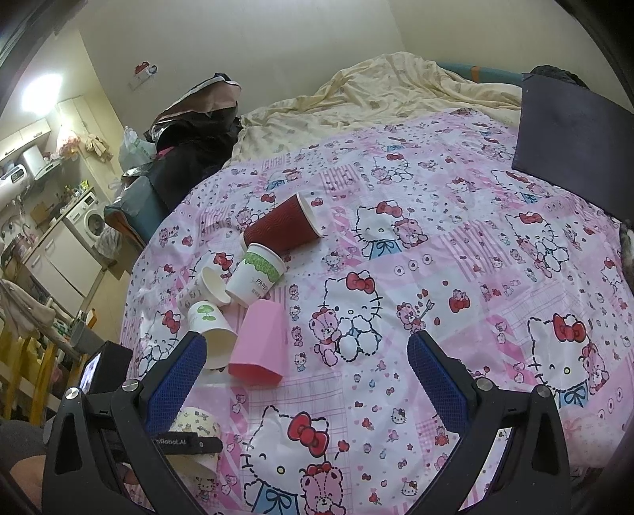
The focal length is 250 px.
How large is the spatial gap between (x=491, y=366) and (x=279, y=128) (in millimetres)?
1284

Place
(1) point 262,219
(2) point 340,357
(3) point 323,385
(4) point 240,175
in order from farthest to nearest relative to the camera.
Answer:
(4) point 240,175, (1) point 262,219, (2) point 340,357, (3) point 323,385

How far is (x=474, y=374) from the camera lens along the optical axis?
0.200 metres

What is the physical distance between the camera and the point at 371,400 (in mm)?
220

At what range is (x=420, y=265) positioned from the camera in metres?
0.327

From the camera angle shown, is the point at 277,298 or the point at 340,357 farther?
the point at 277,298

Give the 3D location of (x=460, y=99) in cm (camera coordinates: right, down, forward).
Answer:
(63.9, -70.0, 77.3)

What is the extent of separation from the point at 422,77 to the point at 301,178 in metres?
1.066

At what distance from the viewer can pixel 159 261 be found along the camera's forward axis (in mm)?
500

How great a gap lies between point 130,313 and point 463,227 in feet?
2.241

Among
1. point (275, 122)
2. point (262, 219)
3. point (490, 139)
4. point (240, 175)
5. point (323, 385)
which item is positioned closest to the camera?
point (323, 385)

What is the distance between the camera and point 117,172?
230.3cm

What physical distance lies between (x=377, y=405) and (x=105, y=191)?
3.390 metres

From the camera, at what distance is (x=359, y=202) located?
475 mm

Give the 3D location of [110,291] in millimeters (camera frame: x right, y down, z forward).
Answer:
(-1869, 298, 1615)

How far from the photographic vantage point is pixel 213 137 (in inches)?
41.34

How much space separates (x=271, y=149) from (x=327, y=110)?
46.5cm

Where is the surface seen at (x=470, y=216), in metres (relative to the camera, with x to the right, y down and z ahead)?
(0.255, -0.069, 0.345)

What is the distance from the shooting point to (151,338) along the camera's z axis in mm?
348

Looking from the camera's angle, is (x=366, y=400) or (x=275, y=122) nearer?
(x=366, y=400)

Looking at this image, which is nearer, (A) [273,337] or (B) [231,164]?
(A) [273,337]

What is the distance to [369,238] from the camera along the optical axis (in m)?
0.399

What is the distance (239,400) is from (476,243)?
392 millimetres
